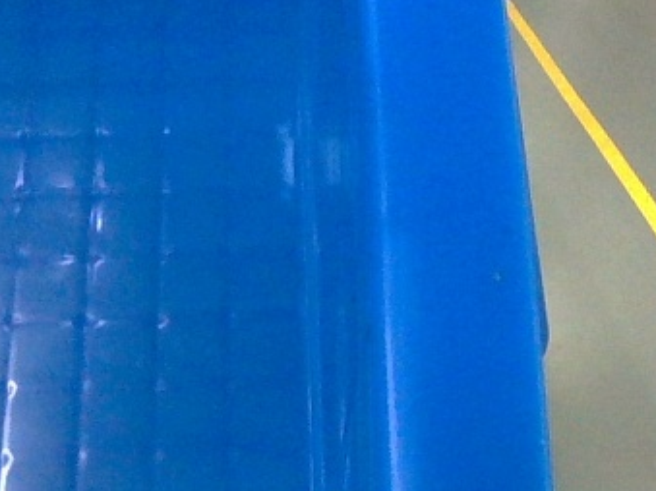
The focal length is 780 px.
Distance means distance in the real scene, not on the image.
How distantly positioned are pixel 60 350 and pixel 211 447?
5.5 centimetres

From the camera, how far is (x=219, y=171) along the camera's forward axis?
25.6cm

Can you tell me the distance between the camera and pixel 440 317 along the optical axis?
0.07 m

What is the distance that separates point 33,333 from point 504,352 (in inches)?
7.67

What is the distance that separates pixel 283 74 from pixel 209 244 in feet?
0.22

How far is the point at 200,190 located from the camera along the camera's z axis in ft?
0.83

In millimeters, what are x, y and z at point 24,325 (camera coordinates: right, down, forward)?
(-92, 25, 235)

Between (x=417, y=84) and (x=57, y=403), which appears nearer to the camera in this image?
(x=417, y=84)

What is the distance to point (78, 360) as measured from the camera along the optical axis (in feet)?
0.76

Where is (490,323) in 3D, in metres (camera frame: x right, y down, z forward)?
(0.015, 0.007, 0.072)

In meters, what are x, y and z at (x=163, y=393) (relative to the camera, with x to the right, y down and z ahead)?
(-0.048, 0.044, 0.226)

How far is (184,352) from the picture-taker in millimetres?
231

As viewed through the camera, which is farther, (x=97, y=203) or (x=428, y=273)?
(x=97, y=203)

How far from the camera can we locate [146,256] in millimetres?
245

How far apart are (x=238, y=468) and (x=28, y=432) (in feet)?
0.20

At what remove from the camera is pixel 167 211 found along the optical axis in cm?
25.1

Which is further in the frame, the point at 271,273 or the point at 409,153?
the point at 271,273

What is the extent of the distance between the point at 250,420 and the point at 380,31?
0.519ft

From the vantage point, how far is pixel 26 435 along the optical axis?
0.22m

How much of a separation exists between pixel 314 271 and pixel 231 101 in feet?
0.22

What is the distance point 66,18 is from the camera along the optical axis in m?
0.28
